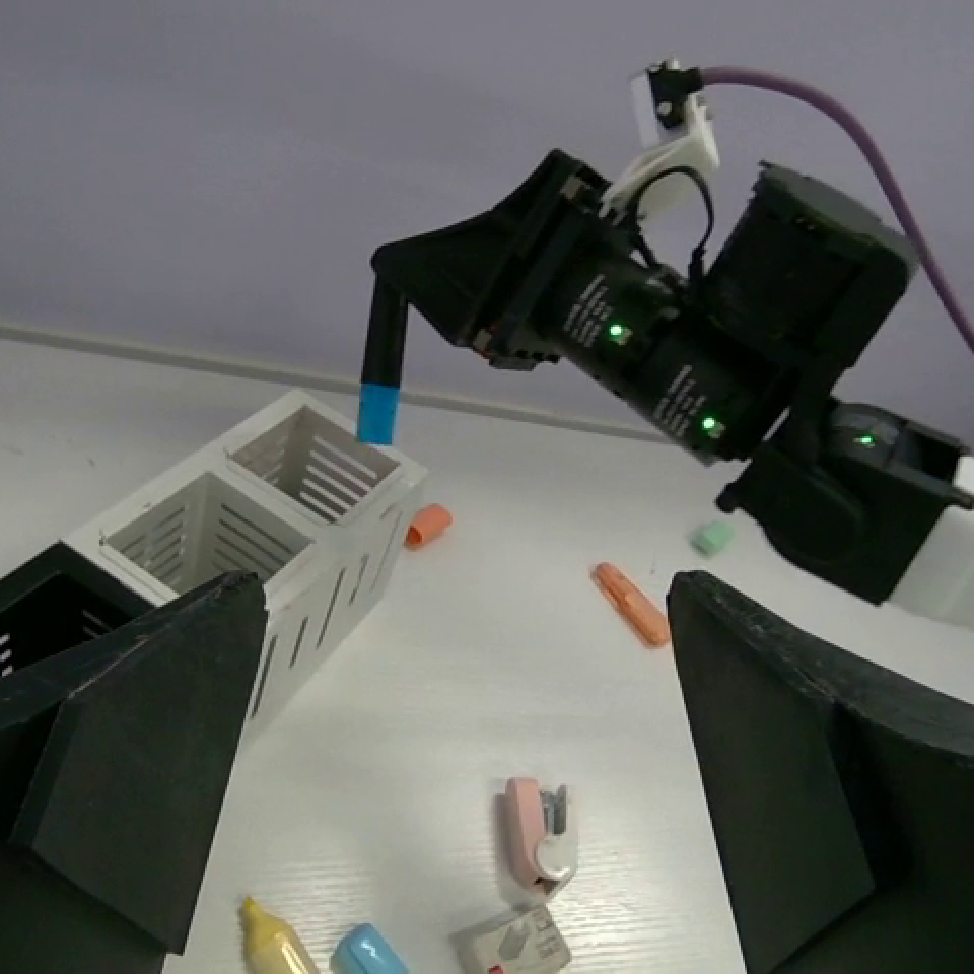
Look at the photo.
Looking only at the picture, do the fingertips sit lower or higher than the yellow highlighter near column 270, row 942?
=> Higher
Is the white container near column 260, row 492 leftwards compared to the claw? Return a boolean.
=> True
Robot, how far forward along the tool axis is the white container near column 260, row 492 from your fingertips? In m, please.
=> 0.198
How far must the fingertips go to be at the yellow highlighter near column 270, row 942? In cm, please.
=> 32.8
